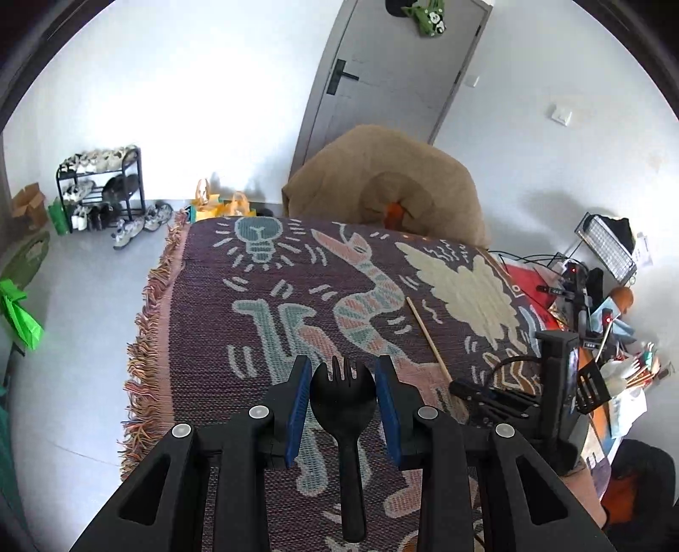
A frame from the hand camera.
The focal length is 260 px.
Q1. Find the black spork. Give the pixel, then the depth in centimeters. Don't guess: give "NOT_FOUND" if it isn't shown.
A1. <343, 407>, 9.2 centimetres

